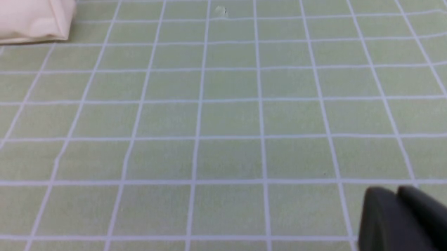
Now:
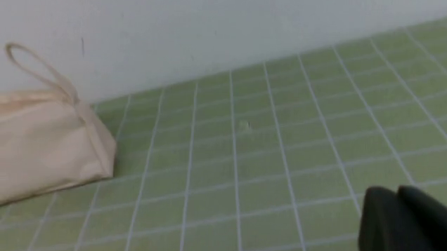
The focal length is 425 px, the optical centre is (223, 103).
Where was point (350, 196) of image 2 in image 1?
[317, 98]
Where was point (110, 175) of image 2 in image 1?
[65, 38]
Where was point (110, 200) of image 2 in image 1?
[64, 64]
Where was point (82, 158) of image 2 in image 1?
[36, 13]
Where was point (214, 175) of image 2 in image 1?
[181, 57]
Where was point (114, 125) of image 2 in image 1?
out of view
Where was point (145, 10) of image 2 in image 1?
out of view
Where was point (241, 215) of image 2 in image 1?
[203, 100]
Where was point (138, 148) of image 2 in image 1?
[100, 16]
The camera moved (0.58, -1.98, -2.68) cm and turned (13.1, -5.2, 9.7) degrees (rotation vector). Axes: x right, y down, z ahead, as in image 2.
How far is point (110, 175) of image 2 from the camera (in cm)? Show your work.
Same point in image 1: (65, 38)
Lens distortion: small
With the camera's turn undone = (65, 38) rotated by (-13.1, 5.2, -9.7) degrees = (108, 159)
Shift in y = 159 - 175 = -16 px
Pixels from centre = 159 - 103 = 56 px
Depth = (focal length × move down - pixels from centre × move ahead) / shift = (425 × (-1.98) - 56 × (-2.68)) / (-16) = (-841.5 - (-150.08)) / (-16) = -691.42 / (-16) = 43.2 cm
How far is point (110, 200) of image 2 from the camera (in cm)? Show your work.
Same point in image 1: (64, 64)
Lens distortion: small
With the camera's turn undone = (64, 64) rotated by (-13.1, 5.2, -9.7) degrees = (109, 185)
Shift in y = 185 - 200 = -15 px
Pixels from centre = 185 - 103 = 82 px
Depth = (focal length × move down - pixels from centre × move ahead) / shift = (425 × (-1.98) - 82 × (-2.68)) / (-15) = (-841.5 - (-219.76)) / (-15) = -621.74 / (-15) = 41.4 cm
